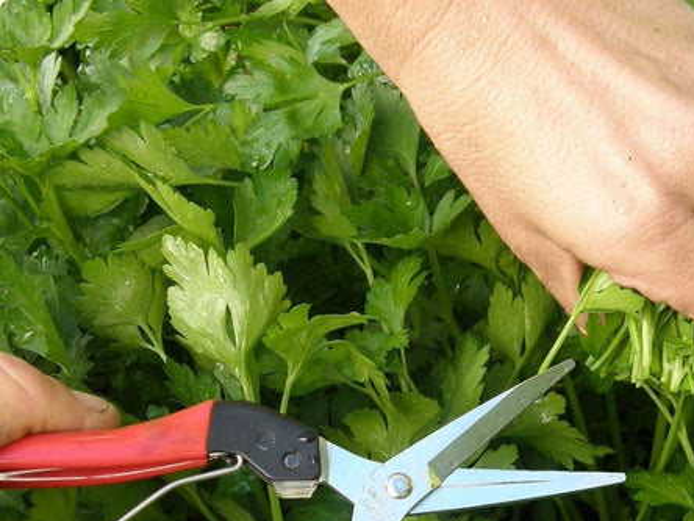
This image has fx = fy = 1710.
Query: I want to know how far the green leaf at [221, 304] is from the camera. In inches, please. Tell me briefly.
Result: I'd say 16.5 inches.
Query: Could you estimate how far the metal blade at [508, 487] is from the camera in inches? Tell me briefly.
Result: 15.9 inches.
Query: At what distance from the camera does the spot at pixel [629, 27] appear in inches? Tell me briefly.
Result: Its depth is about 15.7 inches.
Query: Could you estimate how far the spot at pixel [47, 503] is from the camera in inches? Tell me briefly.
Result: Looks like 16.5 inches.
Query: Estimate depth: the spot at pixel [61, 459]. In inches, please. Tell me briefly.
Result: I'd say 15.7 inches.
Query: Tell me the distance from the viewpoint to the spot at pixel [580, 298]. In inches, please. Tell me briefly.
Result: Roughly 16.8 inches.
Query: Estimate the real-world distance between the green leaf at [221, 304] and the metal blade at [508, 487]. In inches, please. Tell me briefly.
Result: Close to 3.3 inches.
